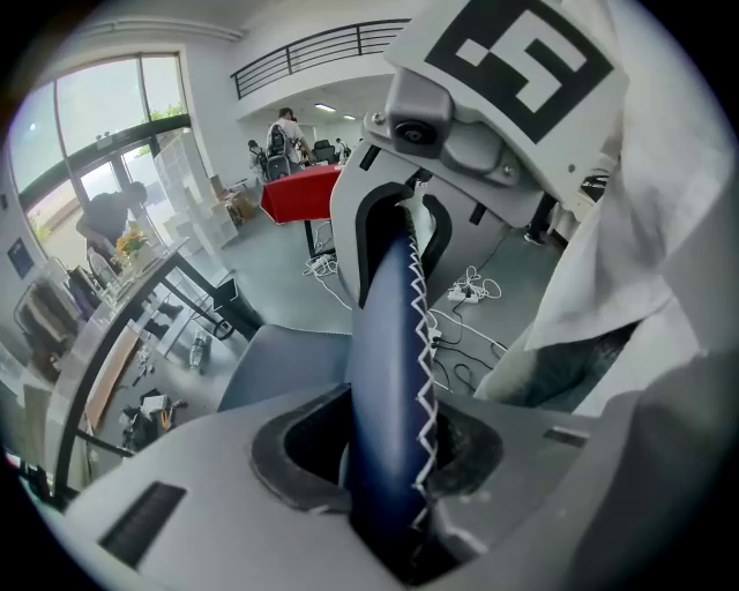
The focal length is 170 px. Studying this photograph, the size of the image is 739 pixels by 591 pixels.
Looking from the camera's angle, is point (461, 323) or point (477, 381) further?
point (461, 323)

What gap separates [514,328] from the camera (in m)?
0.982

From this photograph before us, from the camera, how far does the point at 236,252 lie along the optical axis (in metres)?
2.053

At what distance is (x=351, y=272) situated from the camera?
12.0 cm

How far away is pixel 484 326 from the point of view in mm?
1016

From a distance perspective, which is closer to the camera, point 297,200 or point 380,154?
point 380,154

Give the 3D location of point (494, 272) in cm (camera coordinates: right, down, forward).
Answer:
(105.7, -20.5, 133.9)

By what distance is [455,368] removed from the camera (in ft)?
2.819

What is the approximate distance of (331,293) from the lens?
4.371 ft

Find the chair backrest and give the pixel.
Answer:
(390, 382)

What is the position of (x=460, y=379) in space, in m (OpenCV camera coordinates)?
(0.459, 0.440, 0.820)

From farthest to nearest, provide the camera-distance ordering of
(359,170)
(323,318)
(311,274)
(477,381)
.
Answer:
1. (311,274)
2. (323,318)
3. (477,381)
4. (359,170)

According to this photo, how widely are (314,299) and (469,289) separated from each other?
116.1 cm

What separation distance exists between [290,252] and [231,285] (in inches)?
36.54

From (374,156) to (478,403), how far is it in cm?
13.8

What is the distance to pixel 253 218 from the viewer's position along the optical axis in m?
3.016

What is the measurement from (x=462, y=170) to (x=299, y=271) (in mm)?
1680

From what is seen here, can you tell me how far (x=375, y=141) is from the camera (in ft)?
0.239
